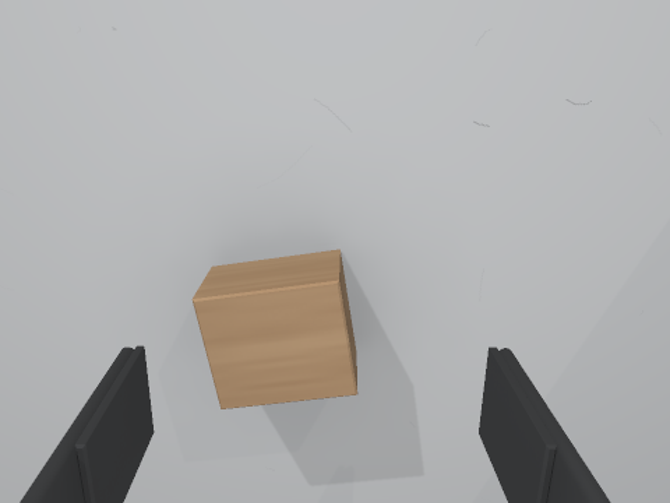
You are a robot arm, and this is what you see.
The point at [293, 173] lies at a distance from the block at [278, 330] of about 43 mm.
The point at [451, 488] lies at a distance from the point at [53, 16] of about 188 mm.
The point at [158, 373] lies at a distance from the point at [59, 305] of about 37 mm.
The point at [641, 336] lies at a distance from the point at [545, 379] of about 31 mm.
Seen from the camera, the block at [278, 330] lies at a depth of 145 mm.
Between the point at [59, 305] and the point at [53, 16], the one that lies farther from the camera is the point at [59, 305].
The estimated depth of the point at [293, 173] from the camera is 155 mm.
